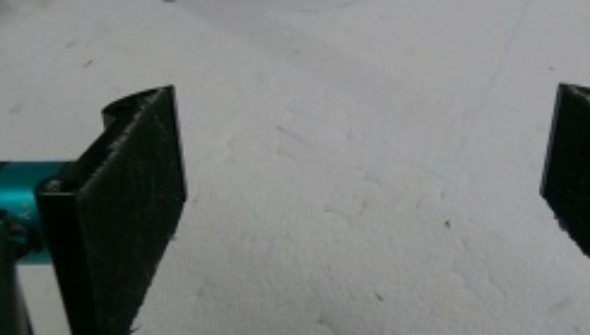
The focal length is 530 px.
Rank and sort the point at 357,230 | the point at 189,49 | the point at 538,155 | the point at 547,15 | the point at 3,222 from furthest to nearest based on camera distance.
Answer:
1. the point at 547,15
2. the point at 189,49
3. the point at 538,155
4. the point at 357,230
5. the point at 3,222

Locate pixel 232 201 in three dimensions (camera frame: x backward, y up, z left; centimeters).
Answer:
(-18.0, -1.1, 2.1)

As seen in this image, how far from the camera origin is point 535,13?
0.248 m

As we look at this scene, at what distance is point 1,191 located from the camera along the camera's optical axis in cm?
8.2

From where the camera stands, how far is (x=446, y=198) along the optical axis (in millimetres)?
184

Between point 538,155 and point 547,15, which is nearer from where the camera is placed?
point 538,155

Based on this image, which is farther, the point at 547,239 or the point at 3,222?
the point at 547,239

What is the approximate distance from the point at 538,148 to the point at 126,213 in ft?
0.547

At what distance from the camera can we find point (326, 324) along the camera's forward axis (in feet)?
0.515

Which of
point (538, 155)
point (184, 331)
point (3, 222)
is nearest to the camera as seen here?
point (3, 222)

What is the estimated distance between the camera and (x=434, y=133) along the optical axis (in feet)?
0.659

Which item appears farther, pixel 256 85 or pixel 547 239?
pixel 256 85

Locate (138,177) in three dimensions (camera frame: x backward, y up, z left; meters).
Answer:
(-0.090, -0.002, 0.026)

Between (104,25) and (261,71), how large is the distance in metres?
0.073

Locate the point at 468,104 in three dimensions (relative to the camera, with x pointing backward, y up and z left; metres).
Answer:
(-0.211, 0.026, -0.071)

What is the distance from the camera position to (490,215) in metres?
0.181

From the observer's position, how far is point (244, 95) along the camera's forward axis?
20.8 cm

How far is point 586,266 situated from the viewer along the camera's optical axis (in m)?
0.171

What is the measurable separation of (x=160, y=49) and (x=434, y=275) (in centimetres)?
14.2

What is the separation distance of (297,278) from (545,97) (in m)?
0.133

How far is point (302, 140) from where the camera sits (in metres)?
0.196

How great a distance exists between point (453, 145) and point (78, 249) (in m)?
0.155

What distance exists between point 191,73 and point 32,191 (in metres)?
0.140
